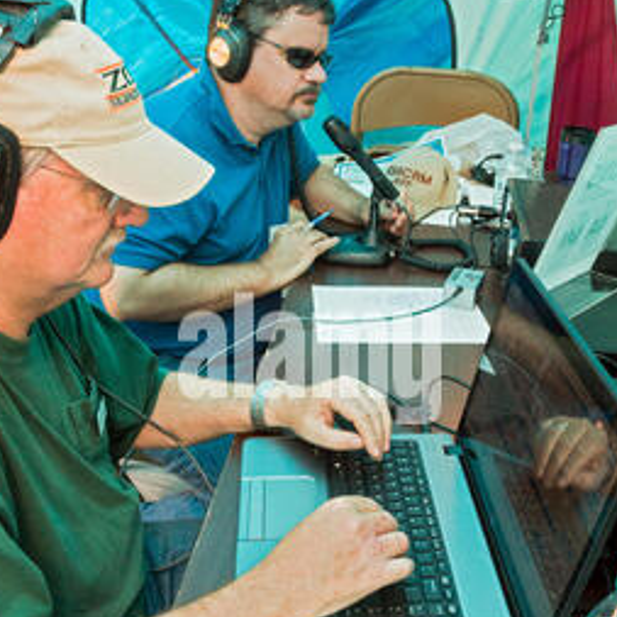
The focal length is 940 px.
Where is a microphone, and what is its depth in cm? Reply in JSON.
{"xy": [381, 189], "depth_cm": 149.8}
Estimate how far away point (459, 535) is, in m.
0.803
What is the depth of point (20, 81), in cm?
69.9
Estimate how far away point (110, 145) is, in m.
0.741
